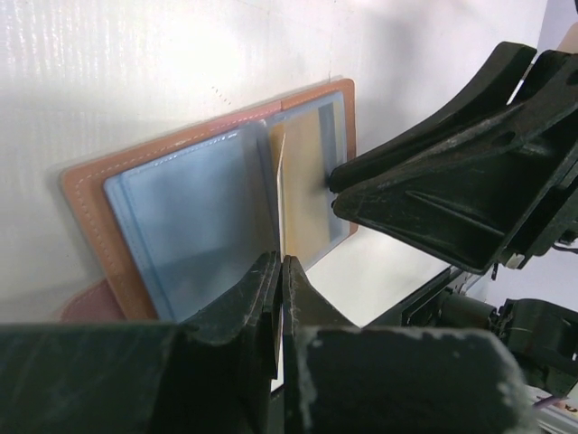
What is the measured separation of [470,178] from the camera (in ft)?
0.539

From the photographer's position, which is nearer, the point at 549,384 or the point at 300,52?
the point at 300,52

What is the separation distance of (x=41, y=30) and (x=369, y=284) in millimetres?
267

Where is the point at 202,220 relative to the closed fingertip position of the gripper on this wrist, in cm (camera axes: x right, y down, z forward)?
(-3.5, -1.6, 0.5)

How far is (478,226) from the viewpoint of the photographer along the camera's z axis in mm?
171

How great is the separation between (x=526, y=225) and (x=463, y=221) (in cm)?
3.1

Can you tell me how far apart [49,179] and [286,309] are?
89 millimetres

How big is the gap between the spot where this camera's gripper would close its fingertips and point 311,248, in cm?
7.1

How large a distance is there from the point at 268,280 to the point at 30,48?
9.8 cm

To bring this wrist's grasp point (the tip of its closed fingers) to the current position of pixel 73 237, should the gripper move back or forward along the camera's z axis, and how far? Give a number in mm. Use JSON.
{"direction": "back", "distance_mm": 27}

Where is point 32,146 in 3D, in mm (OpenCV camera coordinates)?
(-80, -23, 108)

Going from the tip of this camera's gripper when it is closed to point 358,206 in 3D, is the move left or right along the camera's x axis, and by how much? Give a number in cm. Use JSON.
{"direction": "right", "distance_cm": 3.8}

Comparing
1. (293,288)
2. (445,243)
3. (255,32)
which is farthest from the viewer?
(445,243)

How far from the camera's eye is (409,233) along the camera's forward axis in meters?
0.182

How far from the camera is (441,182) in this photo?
6.62 inches

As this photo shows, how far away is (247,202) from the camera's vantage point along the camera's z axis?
172 mm

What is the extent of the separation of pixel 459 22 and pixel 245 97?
0.259 m

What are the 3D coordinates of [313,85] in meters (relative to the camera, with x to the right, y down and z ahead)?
(0.012, -0.074, 0.194)

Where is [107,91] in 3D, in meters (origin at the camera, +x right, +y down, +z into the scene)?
(-0.063, -0.044, 0.120)

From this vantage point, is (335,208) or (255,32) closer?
(255,32)

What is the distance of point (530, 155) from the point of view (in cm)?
15.3

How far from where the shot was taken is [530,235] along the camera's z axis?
0.554 ft

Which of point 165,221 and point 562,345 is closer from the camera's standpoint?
point 165,221

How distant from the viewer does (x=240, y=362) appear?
49mm

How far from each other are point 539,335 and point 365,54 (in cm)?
32.1

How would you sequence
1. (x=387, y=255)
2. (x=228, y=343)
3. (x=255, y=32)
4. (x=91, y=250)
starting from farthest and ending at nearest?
1. (x=387, y=255)
2. (x=255, y=32)
3. (x=91, y=250)
4. (x=228, y=343)

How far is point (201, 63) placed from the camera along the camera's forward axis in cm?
14.3
